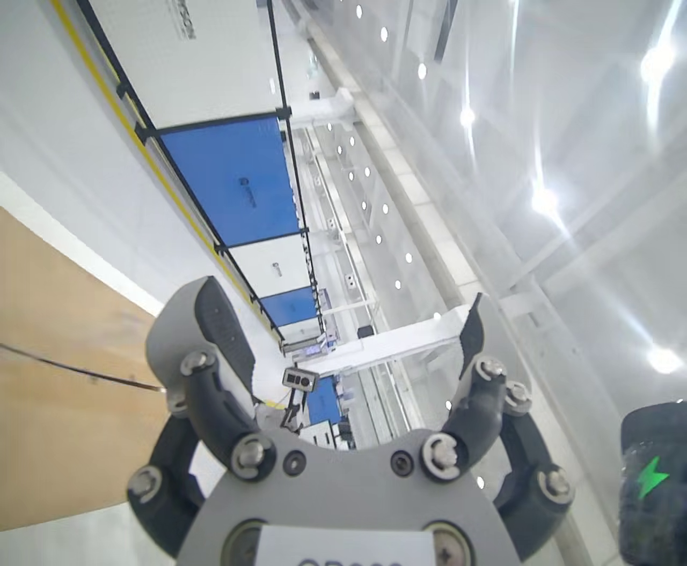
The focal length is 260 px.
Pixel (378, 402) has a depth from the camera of 23.2 ft.
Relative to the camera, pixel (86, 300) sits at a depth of 0.9 ft.
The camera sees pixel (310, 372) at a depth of 1.6 ft.
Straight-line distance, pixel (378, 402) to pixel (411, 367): 4.5 ft.
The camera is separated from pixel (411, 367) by 22.9 ft.
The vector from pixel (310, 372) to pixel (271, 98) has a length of 7.2 ft.
